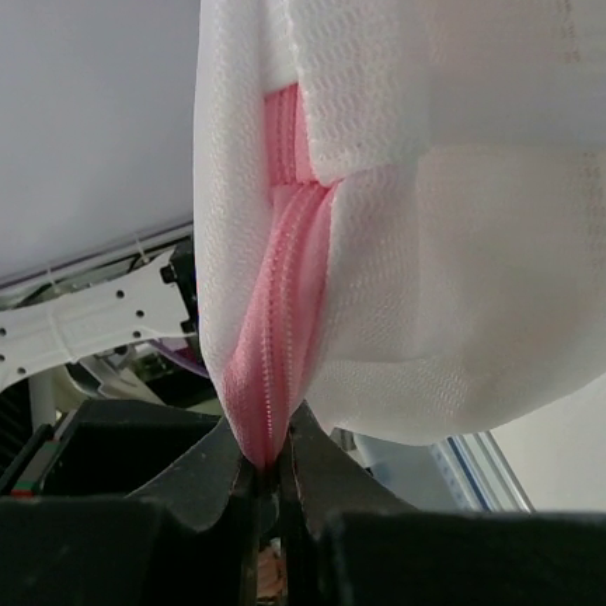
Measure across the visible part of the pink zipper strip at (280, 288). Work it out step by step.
Real span ≈ 5.4 cm
Edge pixels: (252, 462), (306, 130)
Apparent span = sqrt((306 - 252)^2 + (462 - 130)^2) = 336 px
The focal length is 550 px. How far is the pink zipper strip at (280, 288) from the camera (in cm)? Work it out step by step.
Depth = focal length * real span / apparent span = 550 * 5.4 / 336 = 8.8 cm
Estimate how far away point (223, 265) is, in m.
0.10
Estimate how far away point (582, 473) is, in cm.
23.3
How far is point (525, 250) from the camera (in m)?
0.11
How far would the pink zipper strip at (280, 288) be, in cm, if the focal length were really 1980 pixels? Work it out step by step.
Depth = focal length * real span / apparent span = 1980 * 5.4 / 336 = 31.8 cm
